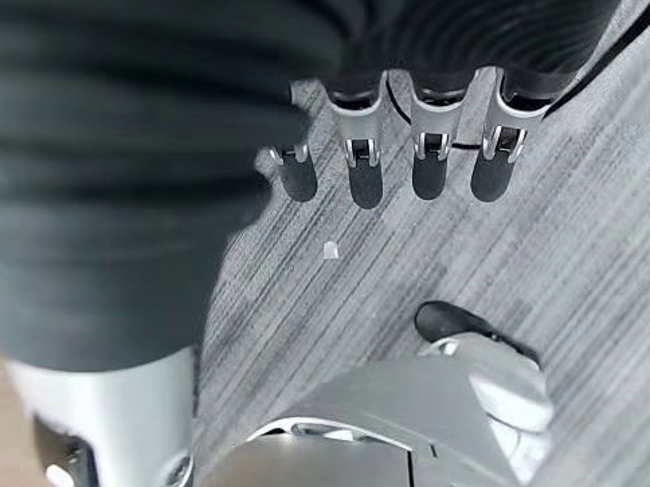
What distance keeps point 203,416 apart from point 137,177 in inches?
27.68

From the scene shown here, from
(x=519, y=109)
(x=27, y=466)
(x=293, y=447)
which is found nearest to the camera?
(x=519, y=109)

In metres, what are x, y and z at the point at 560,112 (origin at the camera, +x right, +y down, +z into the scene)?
(0.320, -0.177, 0.588)

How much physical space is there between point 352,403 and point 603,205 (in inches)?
20.78

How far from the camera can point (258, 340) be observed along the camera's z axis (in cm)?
66.0

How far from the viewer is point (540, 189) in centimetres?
58.4

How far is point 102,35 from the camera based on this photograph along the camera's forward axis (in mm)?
45

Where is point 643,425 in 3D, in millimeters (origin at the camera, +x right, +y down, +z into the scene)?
(420, 239, 517)

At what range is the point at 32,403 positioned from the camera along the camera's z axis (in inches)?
2.63

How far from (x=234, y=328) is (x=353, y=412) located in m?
0.515

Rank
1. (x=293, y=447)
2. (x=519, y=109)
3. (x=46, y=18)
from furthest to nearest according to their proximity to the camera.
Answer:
(x=293, y=447) → (x=519, y=109) → (x=46, y=18)

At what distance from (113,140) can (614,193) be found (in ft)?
2.155

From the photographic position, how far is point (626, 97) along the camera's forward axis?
57.1 cm

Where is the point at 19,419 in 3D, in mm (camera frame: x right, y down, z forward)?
(-396, 228, 544)

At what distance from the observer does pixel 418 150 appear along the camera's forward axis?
0.175 m

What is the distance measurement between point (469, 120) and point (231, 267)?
0.420 metres

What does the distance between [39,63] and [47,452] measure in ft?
0.201

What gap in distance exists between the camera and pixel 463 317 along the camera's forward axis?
0.586 meters

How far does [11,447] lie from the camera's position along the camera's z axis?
20.05 inches

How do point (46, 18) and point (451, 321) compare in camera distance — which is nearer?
point (46, 18)

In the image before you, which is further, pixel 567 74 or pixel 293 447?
pixel 293 447

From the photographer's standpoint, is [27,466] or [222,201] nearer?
[222,201]

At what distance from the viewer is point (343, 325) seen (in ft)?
2.069
